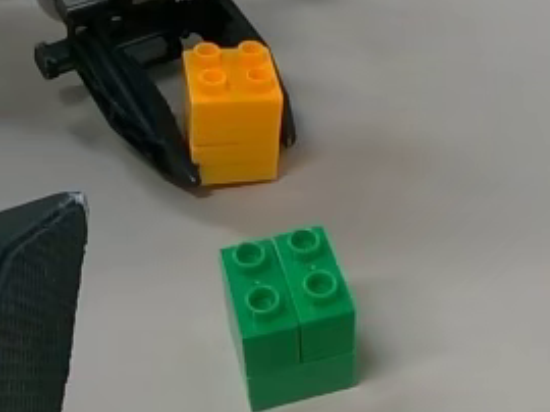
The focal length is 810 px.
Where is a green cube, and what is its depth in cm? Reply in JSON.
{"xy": [322, 298], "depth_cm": 20.9}
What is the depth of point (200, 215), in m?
0.281
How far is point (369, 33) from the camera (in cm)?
35.6
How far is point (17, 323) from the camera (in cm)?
7.6
